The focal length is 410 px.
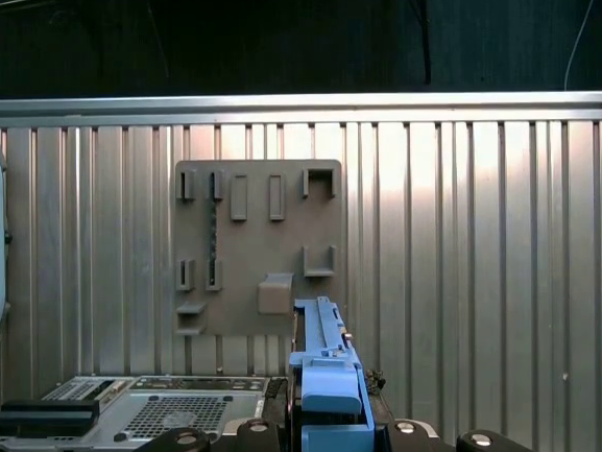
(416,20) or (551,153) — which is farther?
(416,20)

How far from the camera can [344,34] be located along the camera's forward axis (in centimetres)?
136.0

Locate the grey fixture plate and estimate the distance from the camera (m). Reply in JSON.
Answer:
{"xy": [257, 252], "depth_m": 0.511}

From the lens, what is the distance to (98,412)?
1.300 feet

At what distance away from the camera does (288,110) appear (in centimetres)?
52.2

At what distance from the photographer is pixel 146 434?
369mm

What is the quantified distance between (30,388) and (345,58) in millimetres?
1236

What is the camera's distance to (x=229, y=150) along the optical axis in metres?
0.52

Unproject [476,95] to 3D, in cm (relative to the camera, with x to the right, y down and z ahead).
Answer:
(22.0, -16.4, 51.6)

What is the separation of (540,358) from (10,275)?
68.4 centimetres

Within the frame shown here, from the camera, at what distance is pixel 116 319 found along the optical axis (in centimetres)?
52.2

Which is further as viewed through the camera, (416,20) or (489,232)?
(416,20)

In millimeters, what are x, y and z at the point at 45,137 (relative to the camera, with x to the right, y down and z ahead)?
(-329, -114, 523)

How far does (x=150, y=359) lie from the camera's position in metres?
0.52

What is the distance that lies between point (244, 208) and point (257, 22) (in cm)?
108.5

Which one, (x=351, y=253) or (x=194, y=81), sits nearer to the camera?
(x=351, y=253)

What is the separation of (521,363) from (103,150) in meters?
0.59

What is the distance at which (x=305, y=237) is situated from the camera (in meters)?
0.51
